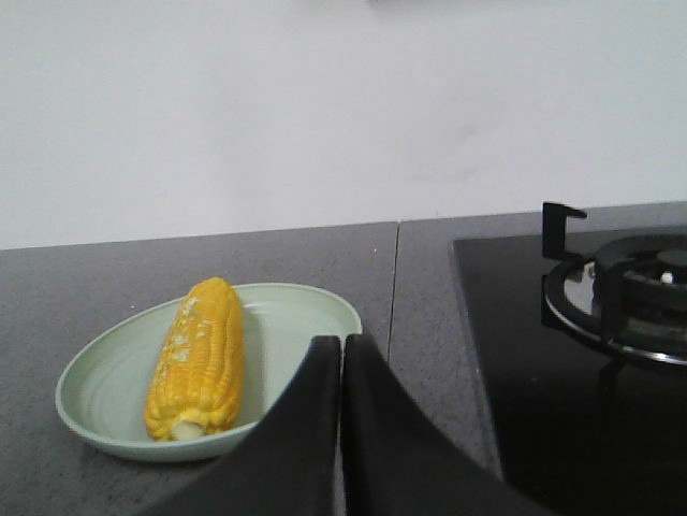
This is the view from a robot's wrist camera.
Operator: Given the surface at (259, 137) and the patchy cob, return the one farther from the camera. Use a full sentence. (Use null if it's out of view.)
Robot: Between the surface at (259, 137) and the patchy cob, the one lying at greater depth is the surface at (259, 137).
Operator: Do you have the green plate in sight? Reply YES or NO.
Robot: YES.
